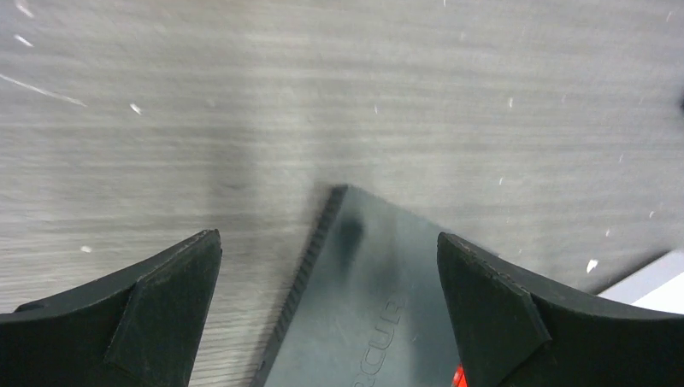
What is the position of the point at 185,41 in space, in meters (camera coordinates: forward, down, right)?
(0.188, -0.078, -0.081)

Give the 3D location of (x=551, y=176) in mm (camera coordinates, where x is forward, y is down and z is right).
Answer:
(253, -12, 143)

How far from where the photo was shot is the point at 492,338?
0.323 feet

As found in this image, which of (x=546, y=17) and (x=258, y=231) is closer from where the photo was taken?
(x=258, y=231)

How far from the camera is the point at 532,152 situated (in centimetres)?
24.9

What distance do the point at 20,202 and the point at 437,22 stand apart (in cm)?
24.5

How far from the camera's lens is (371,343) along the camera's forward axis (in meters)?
0.19

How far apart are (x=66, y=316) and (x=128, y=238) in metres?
0.13

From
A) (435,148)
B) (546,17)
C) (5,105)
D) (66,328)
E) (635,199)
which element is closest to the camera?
(66,328)

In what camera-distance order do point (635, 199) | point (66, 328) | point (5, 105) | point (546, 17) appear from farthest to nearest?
point (635, 199)
point (546, 17)
point (5, 105)
point (66, 328)

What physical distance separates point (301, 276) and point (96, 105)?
13.2cm

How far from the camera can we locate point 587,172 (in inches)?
10.32

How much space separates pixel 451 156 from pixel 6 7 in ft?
0.79

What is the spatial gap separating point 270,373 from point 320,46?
174mm

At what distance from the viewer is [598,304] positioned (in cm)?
7.5

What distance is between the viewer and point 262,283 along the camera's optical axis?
0.20 meters

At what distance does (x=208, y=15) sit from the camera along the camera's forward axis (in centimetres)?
19.1

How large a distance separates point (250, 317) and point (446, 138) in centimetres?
15.6

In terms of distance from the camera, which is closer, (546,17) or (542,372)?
(542,372)

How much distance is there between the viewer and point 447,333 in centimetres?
20.4

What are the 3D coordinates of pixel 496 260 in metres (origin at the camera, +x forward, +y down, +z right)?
(0.108, 0.020, 0.045)

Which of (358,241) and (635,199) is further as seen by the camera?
(635,199)

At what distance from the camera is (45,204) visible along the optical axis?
0.557ft
